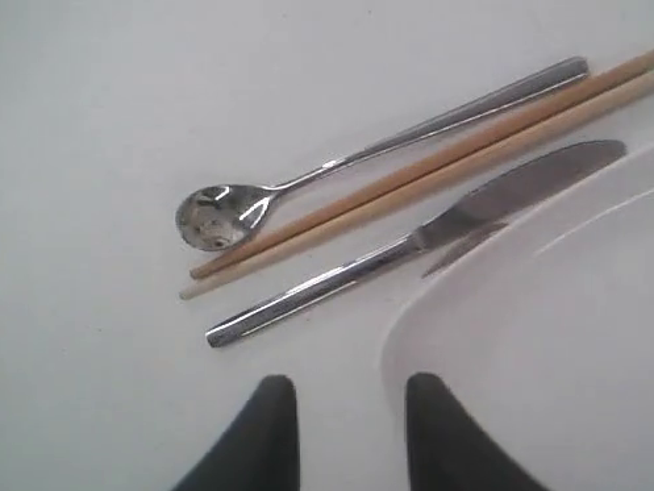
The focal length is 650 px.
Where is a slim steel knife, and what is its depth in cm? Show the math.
Position in the image: (534, 180)
Endpoints: (228, 344), (613, 140)
Size in the image = √((613 - 228)² + (344 - 140)²) = 436 px
Real size ≈ 20.5 cm
Distance from the camera = focal length × real size / size in the image = 650 × 20.5 / 436 = 30.6 cm
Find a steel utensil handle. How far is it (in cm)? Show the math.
Position in the image: (327, 283)
Endpoints: (207, 340), (415, 244)
Size in the image = √((415 - 207)² + (340 - 244)²) = 229 px
Real size ≈ 11.0 cm
Distance from the camera = focal length × real size / size in the image = 650 × 11.0 / 229 = 31.2 cm
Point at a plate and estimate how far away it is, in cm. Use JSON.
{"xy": [596, 336], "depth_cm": 30.5}
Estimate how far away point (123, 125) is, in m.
0.32
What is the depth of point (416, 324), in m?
0.31
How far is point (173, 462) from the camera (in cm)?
31.0
